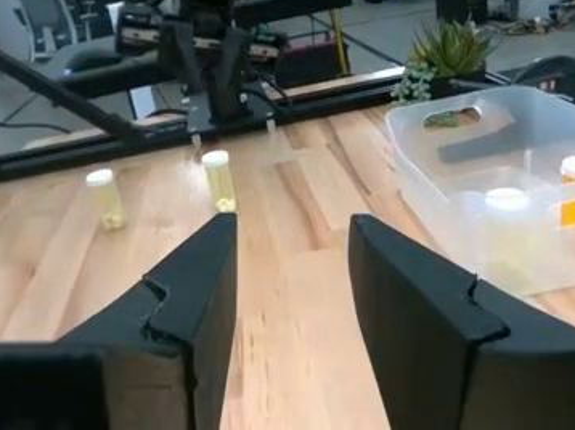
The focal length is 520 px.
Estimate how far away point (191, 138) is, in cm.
75.9
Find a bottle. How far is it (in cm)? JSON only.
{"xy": [101, 186], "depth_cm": 52.5}
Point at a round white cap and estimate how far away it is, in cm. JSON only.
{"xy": [505, 198], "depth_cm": 32.3}
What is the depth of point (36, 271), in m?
0.496
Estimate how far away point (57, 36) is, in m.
4.269
